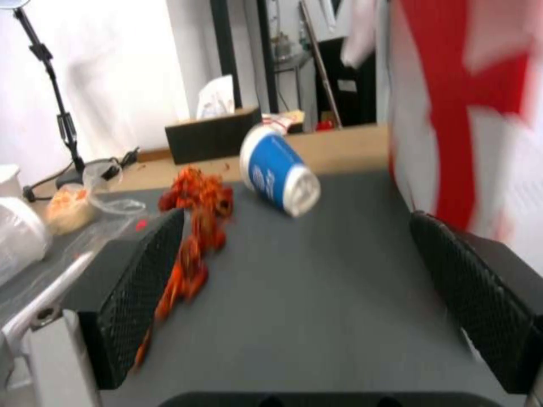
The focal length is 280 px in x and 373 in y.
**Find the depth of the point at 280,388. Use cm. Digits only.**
21.7

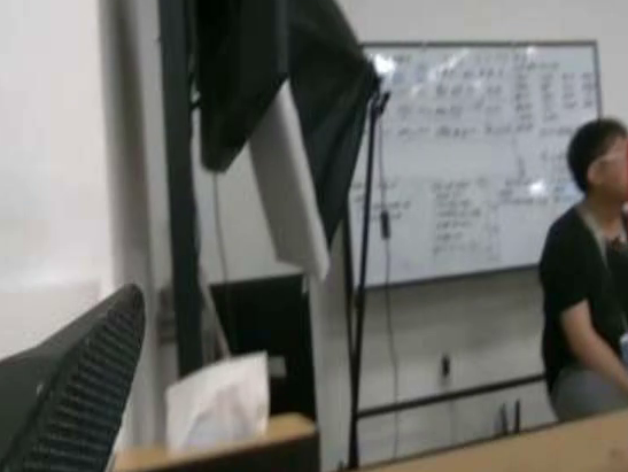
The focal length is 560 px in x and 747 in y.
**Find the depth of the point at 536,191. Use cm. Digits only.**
297.1

